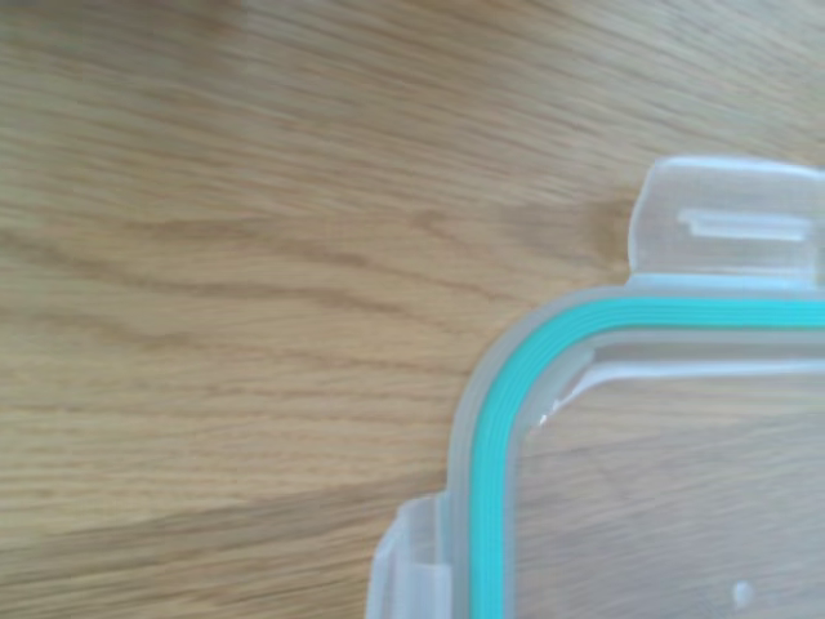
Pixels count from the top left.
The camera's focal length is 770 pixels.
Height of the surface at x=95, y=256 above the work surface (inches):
0
